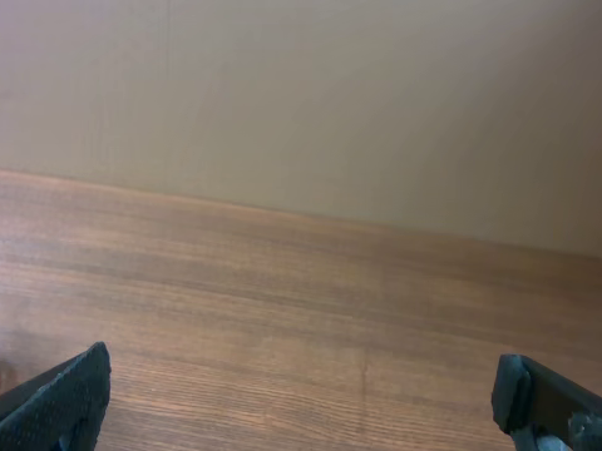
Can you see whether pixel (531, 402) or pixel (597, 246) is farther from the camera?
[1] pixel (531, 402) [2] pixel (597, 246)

[2] pixel (597, 246)

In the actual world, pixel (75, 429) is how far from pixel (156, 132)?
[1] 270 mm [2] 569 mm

[2] 569 mm

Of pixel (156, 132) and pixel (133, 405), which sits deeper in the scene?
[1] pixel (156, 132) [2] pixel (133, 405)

[1] pixel (156, 132)

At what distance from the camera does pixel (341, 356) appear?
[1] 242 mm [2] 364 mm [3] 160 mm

[2] 364 mm

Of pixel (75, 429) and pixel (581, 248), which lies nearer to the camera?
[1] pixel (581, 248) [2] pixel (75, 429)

[2] pixel (75, 429)

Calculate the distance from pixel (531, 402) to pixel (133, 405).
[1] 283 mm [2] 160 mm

[1] 283 mm

